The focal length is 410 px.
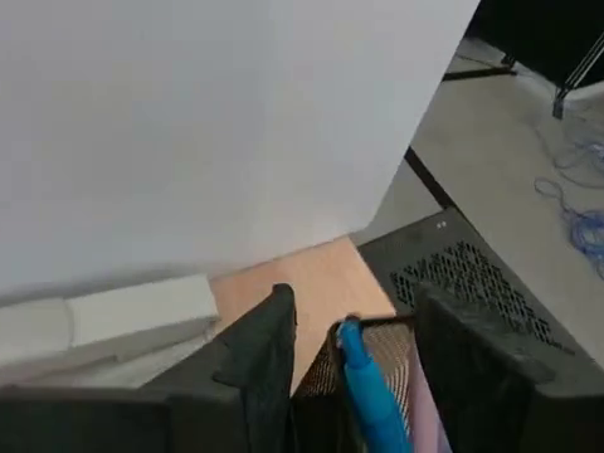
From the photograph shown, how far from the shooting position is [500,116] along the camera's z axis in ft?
6.57

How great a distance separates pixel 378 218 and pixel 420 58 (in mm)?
1303

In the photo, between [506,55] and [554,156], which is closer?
[554,156]

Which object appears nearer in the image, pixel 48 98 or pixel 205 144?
pixel 48 98

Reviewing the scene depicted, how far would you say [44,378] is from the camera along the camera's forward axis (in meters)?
0.18

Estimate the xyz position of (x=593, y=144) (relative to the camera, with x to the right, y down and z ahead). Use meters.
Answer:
(1.471, -0.416, 1.987)

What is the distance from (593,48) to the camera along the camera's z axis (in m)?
2.04

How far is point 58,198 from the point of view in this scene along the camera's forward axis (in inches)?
5.73

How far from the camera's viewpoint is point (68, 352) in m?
0.17

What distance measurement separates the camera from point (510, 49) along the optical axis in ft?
7.67

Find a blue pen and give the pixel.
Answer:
(363, 385)

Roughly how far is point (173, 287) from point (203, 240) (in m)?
0.03

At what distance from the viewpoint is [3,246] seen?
15.0cm

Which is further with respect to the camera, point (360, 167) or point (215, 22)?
point (360, 167)

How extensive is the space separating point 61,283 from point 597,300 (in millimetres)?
1682

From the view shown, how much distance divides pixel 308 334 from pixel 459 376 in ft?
0.52

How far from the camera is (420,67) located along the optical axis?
183 mm

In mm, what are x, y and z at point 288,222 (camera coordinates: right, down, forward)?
(-7, -2, 230)
